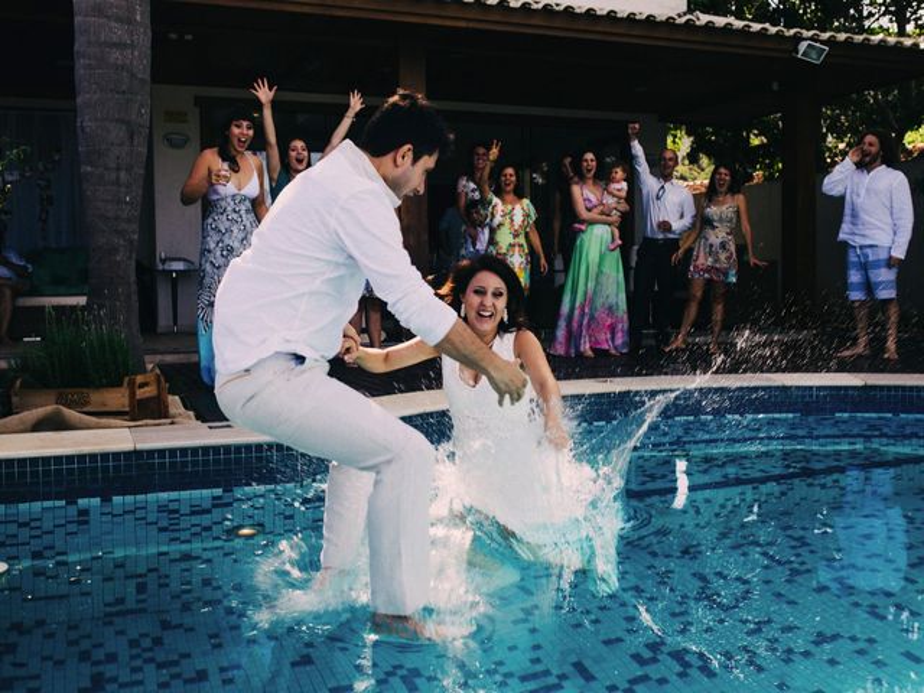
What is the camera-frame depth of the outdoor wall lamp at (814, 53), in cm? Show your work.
Edge pixels: (796, 47), (826, 56)
Physical span across the line of sight ≈ 28.9 cm
Apparent span = sqrt((826 - 796)^2 + (56 - 47)^2) = 31 px
Focal length ≈ 1020 px
Depth = focal length * physical span / apparent span = 1020 * 28.9 / 31 = 950.9 cm
